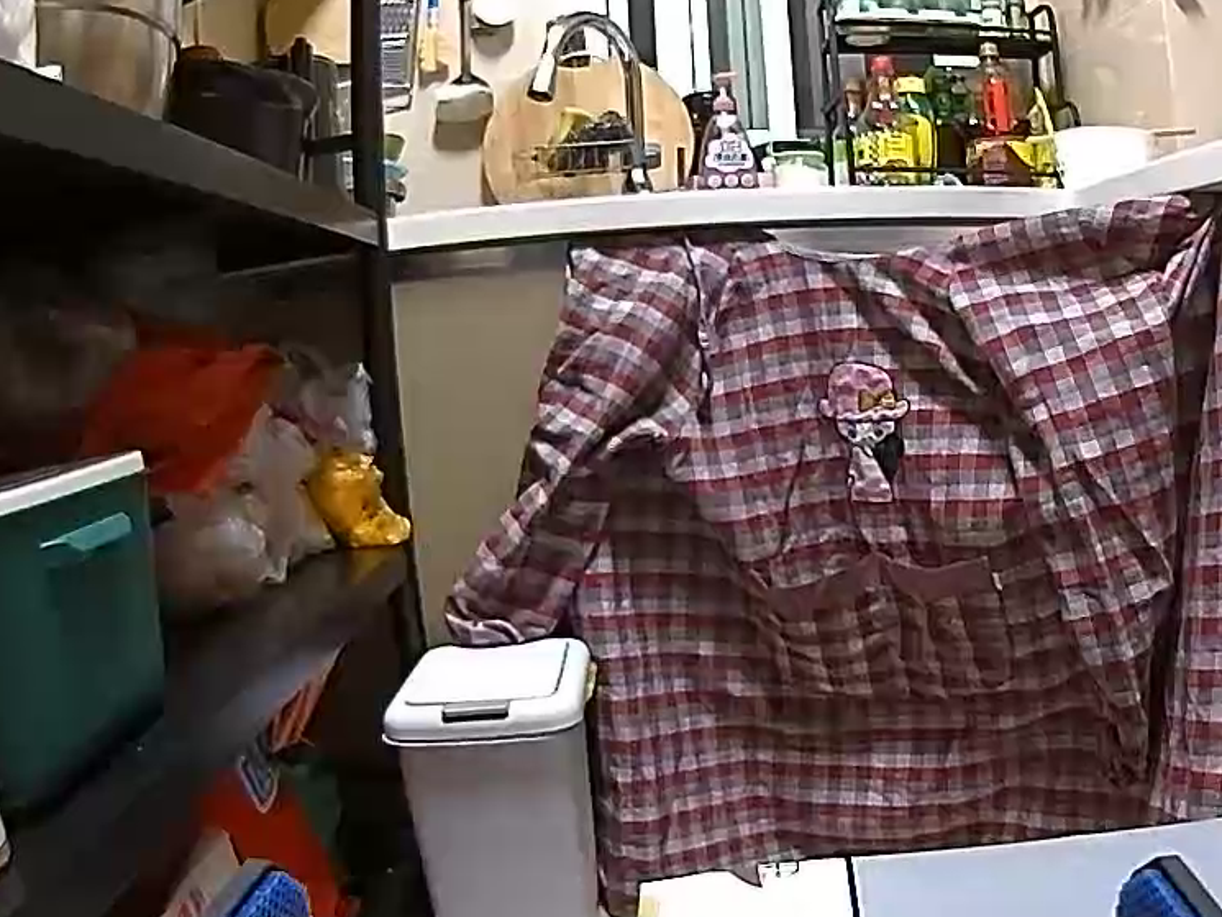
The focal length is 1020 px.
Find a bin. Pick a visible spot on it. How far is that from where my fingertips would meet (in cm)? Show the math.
Where the fingertips would meet: pixel (715, 844), depth ≈ 13.1 cm
Bin: pixel (483, 722), depth ≈ 92.0 cm
Ahead = object depth - fingertip depth = 92.0 - 13.1 = 78.9 cm
Right of the fingertips ≈ -21.8 cm
Down from the fingertips ≈ 9.7 cm
Distance = √(ahead² + right² + down²) = √(78.9² + (-21.8)² + 9.7²) = 82.4 cm
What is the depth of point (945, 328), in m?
0.996
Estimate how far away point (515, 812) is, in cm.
97.0
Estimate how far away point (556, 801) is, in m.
0.979
